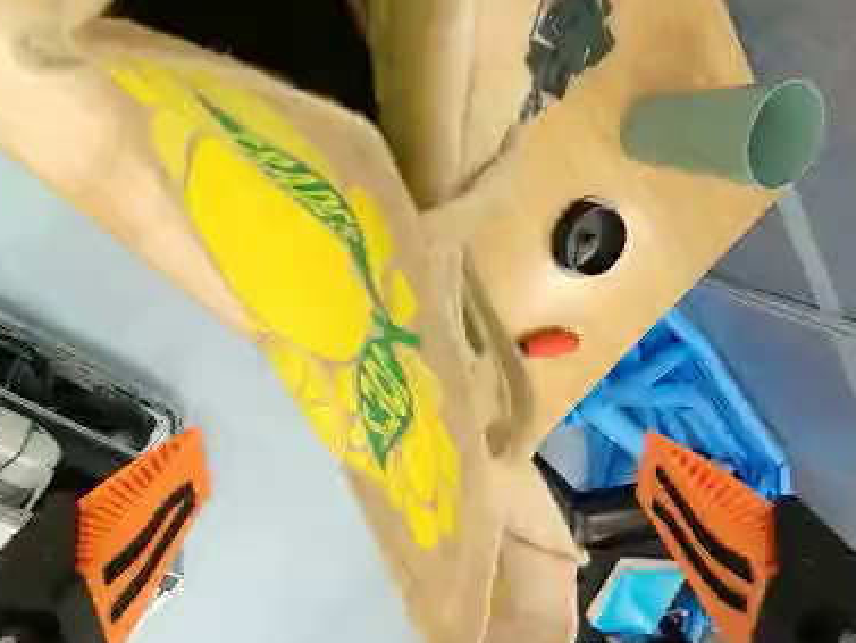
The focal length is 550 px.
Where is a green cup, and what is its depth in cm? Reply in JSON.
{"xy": [720, 132], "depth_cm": 44.4}
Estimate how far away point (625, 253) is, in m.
0.630
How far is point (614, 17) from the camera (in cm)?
53.0
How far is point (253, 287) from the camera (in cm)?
42.7
